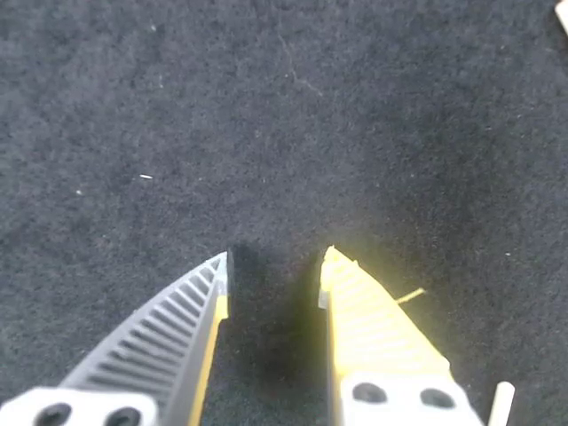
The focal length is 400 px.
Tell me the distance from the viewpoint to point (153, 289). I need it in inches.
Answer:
About 4.9 in
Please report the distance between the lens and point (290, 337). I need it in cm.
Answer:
About 13.4 cm
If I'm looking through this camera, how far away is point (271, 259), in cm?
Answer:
About 12.6 cm
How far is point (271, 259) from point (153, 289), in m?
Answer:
About 0.037 m
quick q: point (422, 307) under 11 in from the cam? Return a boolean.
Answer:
True
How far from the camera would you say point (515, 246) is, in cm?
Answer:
About 13.6 cm
